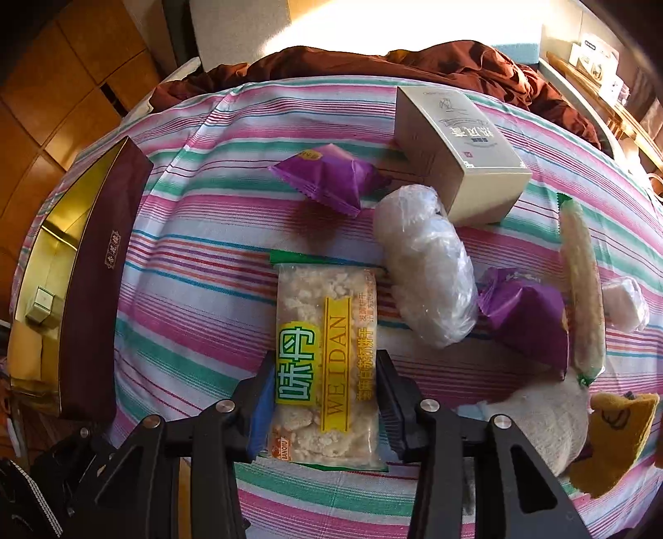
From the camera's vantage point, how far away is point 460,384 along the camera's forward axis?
0.110 m

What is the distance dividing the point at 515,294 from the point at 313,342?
92 millimetres

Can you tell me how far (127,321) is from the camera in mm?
153

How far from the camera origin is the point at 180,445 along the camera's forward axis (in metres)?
0.059

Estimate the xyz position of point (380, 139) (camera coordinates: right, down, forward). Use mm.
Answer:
(44, -120, 176)

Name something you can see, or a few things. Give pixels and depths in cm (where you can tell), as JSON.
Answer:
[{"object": "dark red box", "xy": [100, 273]}, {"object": "long thin cracker pack", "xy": [582, 290]}, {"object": "purple packet", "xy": [332, 176], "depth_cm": 12.4}, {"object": "grey box", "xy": [456, 157], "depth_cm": 10.2}]

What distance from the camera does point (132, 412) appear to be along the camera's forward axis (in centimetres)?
12.3

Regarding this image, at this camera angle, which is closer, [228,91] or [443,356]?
[443,356]

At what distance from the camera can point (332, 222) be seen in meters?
0.153

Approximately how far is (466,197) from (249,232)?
0.132 m

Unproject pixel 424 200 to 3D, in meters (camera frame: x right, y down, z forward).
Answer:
(0.045, -0.040, 0.105)

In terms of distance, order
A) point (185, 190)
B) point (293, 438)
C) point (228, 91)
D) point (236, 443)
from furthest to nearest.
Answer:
1. point (228, 91)
2. point (185, 190)
3. point (293, 438)
4. point (236, 443)

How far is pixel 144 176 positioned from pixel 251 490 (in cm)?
29.6

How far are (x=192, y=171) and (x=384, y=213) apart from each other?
0.664 feet

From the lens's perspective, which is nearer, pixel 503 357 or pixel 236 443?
pixel 236 443

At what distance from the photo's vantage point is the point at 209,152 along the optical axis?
210mm

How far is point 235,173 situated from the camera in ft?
0.596

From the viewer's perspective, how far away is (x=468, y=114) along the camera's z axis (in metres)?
0.113
